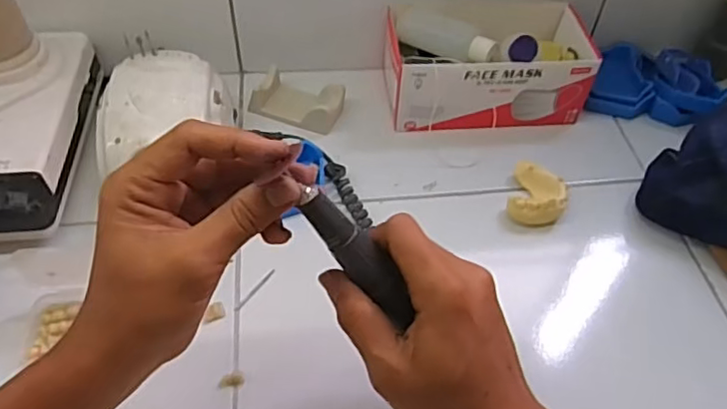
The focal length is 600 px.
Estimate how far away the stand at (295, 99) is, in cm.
61.3
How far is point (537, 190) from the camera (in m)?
0.546
